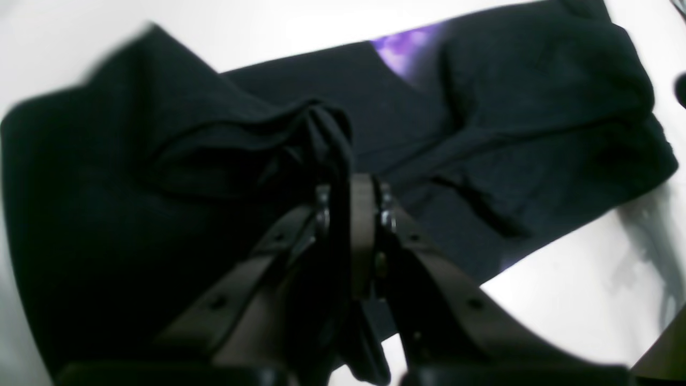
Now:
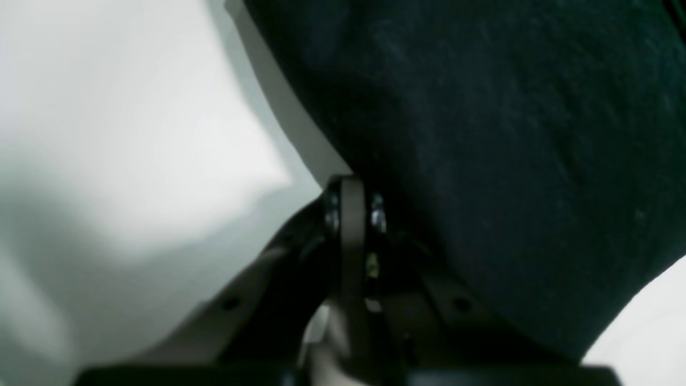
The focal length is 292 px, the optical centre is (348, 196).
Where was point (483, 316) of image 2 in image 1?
on the gripper
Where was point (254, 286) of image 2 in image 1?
on the gripper
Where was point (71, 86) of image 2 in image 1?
out of view
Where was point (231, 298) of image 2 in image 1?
on the gripper
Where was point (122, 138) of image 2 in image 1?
out of view
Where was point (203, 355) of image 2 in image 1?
on the gripper
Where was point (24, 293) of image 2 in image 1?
out of view
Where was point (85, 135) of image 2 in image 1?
out of view
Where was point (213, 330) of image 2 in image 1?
on the gripper
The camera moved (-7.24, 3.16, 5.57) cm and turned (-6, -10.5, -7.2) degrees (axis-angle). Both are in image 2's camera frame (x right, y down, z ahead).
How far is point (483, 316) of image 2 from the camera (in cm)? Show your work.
Match in image 1: it moves with the camera, so can't triangulate
Depth ~ 6.0 cm
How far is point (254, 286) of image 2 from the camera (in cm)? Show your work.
Match in image 1: it moves with the camera, so can't triangulate
Depth ~ 6.8 cm
